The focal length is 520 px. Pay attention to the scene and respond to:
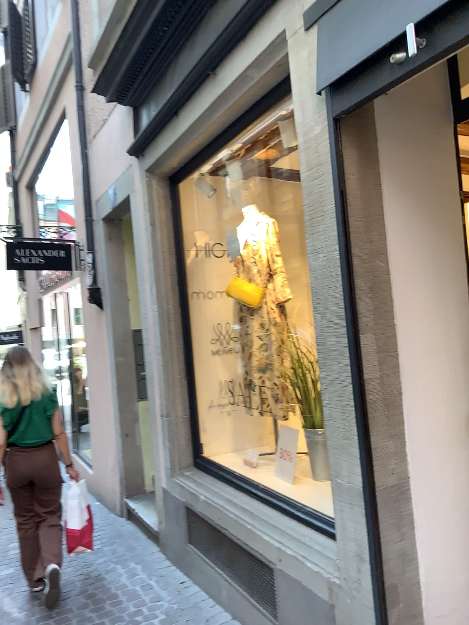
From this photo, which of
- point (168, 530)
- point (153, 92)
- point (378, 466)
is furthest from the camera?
point (168, 530)

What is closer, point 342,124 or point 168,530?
point 342,124

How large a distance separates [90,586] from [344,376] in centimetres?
262

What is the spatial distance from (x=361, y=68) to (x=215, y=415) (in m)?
2.68

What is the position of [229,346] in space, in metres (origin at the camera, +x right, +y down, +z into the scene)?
(-0.04, 0.26, 3.83)

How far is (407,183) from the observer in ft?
6.38

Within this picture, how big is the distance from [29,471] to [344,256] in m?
2.60

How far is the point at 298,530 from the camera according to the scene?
2307mm

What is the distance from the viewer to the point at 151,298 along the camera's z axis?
3590 mm

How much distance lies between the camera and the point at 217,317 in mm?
3781

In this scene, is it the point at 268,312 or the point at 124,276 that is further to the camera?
the point at 124,276

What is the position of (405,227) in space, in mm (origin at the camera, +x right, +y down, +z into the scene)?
(630, -310, 1932)

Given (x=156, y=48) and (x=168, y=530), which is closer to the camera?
(x=156, y=48)

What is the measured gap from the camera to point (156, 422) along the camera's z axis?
3.63 m

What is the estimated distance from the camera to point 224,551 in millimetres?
2891

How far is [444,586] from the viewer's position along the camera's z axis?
191 cm

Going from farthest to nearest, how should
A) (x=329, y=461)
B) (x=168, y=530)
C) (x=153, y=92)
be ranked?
(x=168, y=530) → (x=153, y=92) → (x=329, y=461)

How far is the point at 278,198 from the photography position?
14.5 feet

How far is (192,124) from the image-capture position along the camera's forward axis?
9.27ft

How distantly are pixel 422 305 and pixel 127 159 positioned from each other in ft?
9.14

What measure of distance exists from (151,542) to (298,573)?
2156mm

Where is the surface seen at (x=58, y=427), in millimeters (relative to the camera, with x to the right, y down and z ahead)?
(-1177, 777, 3471)

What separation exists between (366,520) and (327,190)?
1.15 metres
